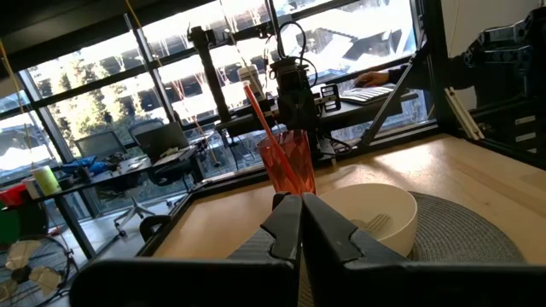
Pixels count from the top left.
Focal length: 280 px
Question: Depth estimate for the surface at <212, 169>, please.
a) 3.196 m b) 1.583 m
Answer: a

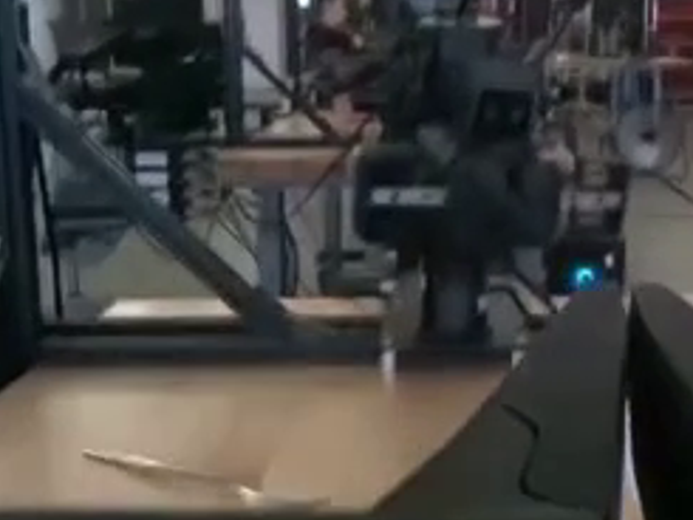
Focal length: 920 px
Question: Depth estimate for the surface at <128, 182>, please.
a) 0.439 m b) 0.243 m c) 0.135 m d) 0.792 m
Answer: d

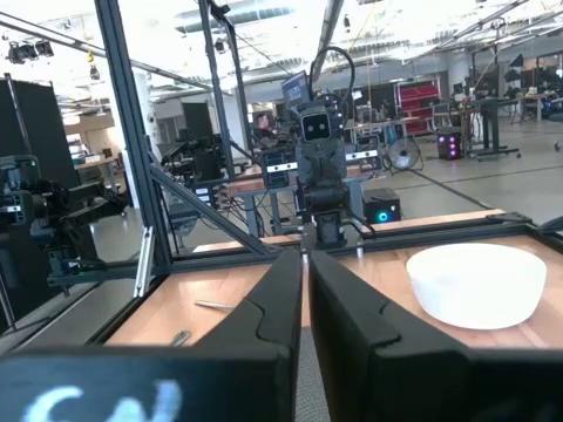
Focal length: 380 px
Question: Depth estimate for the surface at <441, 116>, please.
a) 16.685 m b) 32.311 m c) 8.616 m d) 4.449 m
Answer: d

